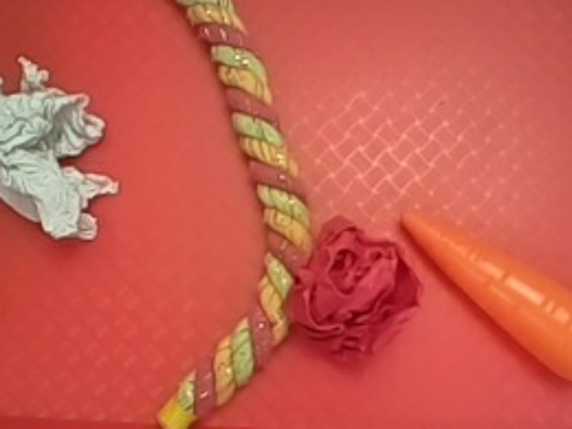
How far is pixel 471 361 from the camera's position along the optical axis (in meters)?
0.269

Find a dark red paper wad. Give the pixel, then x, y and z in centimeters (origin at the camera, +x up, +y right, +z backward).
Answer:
(350,284), at (-2.3, 2.1, -24.0)

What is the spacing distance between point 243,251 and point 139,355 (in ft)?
0.184

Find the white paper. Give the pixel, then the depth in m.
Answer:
(25, 148), 0.263 m

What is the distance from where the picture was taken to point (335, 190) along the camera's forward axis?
28.7cm

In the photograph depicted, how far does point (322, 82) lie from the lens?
0.295 metres

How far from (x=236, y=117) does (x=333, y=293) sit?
0.084 metres

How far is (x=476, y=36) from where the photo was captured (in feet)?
0.968

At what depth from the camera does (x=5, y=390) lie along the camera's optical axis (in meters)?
0.282

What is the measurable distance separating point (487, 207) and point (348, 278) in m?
0.075

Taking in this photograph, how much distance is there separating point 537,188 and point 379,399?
4.09 inches

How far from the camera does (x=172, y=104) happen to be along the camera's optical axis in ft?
0.973

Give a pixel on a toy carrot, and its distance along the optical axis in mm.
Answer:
(533, 313), 254 mm

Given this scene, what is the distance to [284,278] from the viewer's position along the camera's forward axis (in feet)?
0.869

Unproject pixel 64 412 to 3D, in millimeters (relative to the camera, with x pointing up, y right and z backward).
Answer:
(-76, -85, -278)

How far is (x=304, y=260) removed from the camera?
0.265 metres

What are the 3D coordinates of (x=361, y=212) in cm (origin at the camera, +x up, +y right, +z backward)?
(0.1, 3.0, -28.5)

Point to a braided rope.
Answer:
(260, 141)
